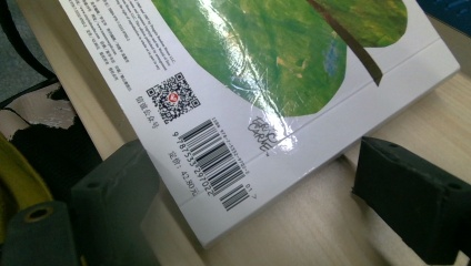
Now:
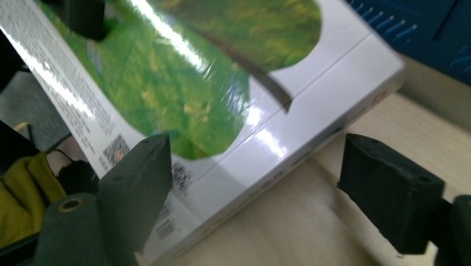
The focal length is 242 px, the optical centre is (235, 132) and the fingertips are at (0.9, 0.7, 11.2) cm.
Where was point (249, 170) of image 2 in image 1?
[339, 136]
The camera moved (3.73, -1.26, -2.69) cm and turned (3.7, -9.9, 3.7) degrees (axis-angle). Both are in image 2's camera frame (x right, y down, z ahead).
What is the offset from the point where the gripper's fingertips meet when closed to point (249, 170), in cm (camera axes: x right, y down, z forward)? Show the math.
Same point in image 1: (339, 136)
Lens distortion: small
Corrected for the turn = (339, 136) rotated by (-3.7, 9.9, -3.7) degrees = (394, 144)
Disparity in x = 394 - 249 = 145 px
Pixels from centre = 394 - 235 = 159 px
Depth = (focal length × move right - pixels from centre × move ahead) / disparity = (242 × 3.73 - 159 × (-2.69)) / 145 = (902.66 - (-427.71)) / 145 = 1330.37 / 145 = 9.2 cm
Right of the camera = (x - centre x) × depth / focal length = (249 - 235) × 9.2 / 242 = 0.5 cm
Down from the camera = (y - centre y) × depth / focal length = (170 - 132) × 9.2 / 242 = 1.4 cm
Offset = (right, down, depth) - fingertips = (0.5, 1.4, 9.2) - (0.9, 0.7, 11.2) = (-0.4, 0.7, -2.0) cm
Would the fingertips close on that exact spot? yes
